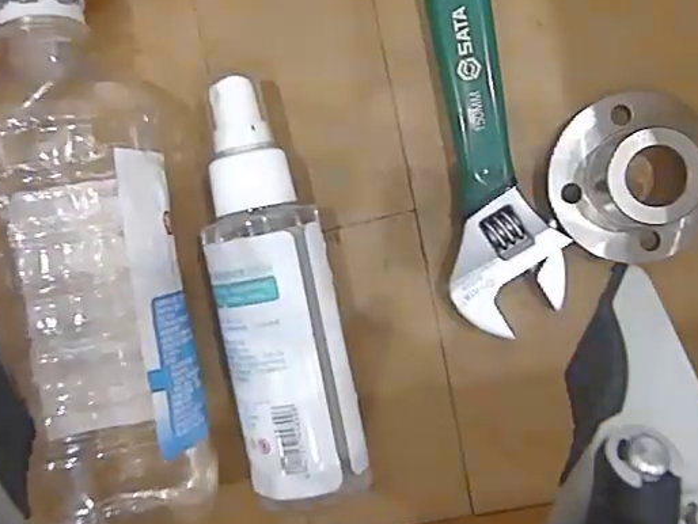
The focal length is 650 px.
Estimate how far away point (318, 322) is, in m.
0.198
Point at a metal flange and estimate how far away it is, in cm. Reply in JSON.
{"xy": [632, 178], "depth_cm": 21.7}
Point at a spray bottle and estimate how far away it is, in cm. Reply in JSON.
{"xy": [265, 314], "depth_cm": 19.6}
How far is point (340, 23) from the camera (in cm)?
23.1
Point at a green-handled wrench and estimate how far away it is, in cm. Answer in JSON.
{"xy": [474, 113], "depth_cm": 21.4}
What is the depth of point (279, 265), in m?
0.195
